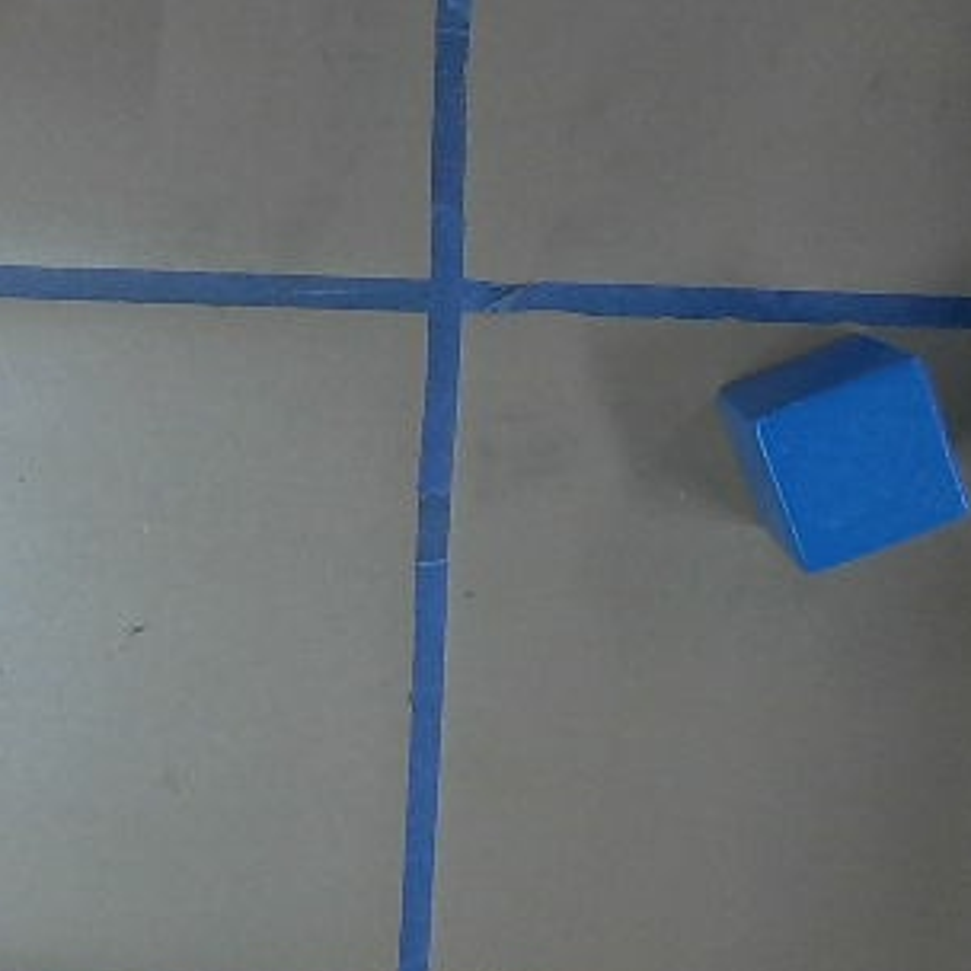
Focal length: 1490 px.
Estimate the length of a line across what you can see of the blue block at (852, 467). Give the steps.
Physical size ≈ 6.2 cm
Edges: (809, 355), (883, 546)
Size in pixels = sqrt((883 - 809)^2 + (546 - 355)^2) = 205 px
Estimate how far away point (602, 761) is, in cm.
48.3
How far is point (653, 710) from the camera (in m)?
0.479
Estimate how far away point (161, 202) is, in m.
0.443
